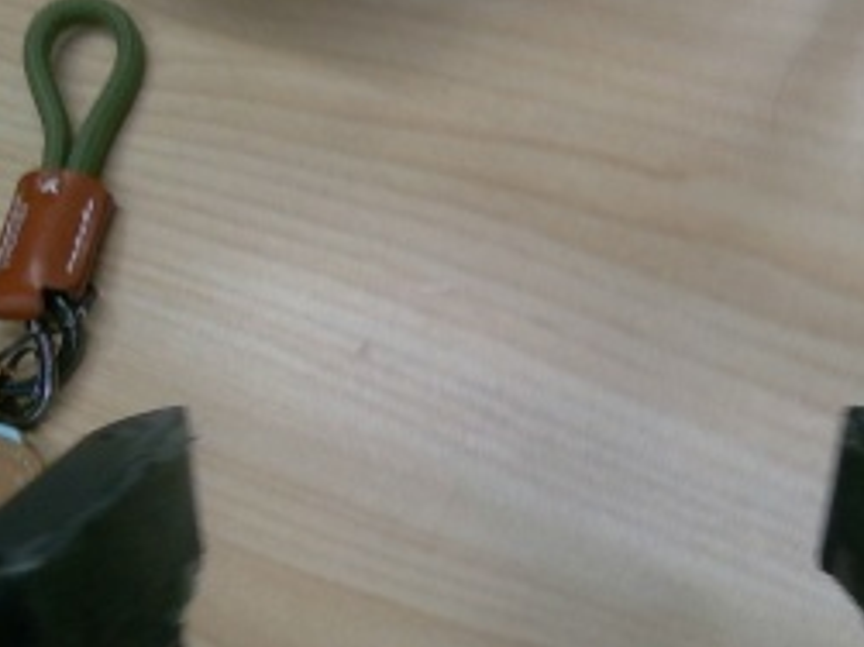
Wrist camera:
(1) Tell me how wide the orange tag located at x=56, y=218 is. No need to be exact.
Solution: 1 inch
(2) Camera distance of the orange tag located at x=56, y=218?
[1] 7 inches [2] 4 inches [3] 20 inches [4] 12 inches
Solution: 1
